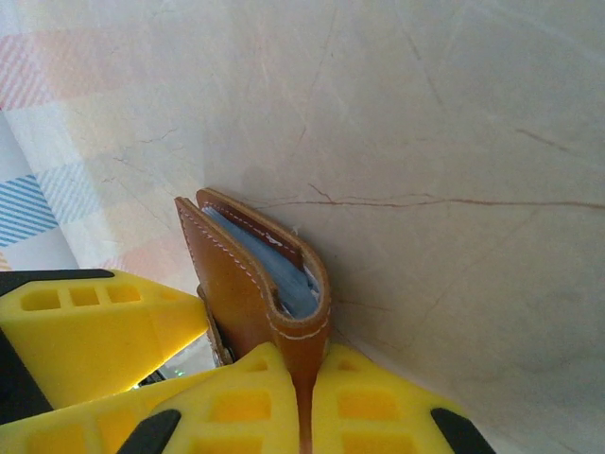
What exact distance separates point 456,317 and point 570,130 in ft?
0.132

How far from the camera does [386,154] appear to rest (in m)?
0.070

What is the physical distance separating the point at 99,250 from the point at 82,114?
180 millimetres

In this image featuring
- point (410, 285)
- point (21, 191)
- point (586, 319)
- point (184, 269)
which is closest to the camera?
point (586, 319)

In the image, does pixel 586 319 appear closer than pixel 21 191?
Yes

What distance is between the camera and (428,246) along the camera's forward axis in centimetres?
7.1

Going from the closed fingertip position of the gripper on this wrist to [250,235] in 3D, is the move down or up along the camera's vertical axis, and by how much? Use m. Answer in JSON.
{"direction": "up", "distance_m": 0.033}

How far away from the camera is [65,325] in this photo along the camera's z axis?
11.2 cm

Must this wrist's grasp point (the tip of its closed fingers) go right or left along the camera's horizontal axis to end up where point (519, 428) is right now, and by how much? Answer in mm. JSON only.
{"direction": "right", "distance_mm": 43}

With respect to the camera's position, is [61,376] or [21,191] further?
[21,191]

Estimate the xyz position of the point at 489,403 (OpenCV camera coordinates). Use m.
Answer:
(0.040, 0.036, 0.077)

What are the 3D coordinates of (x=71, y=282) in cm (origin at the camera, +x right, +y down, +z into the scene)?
(-7.7, 1.8, 12.4)

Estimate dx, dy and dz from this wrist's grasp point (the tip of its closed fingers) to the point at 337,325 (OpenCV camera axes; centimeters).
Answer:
(1.0, -0.7, 1.4)

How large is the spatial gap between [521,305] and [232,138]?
0.265 ft

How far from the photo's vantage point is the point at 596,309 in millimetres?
54

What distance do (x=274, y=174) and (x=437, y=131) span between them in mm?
47

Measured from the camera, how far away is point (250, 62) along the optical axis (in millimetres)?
86

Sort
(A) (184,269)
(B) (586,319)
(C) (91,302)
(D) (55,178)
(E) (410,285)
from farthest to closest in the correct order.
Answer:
(D) (55,178)
(A) (184,269)
(C) (91,302)
(E) (410,285)
(B) (586,319)

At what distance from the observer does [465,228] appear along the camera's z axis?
6.4cm

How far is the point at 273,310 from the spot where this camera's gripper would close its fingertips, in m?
0.025

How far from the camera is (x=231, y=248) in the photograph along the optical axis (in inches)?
3.81

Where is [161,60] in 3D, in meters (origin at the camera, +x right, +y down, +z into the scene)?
(-0.043, -0.053, 0.116)

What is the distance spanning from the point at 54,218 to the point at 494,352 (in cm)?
63.2

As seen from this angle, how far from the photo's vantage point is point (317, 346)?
3.02 inches

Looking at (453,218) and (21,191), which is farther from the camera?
(21,191)

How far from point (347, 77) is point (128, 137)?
0.429 feet

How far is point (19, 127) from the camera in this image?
395mm
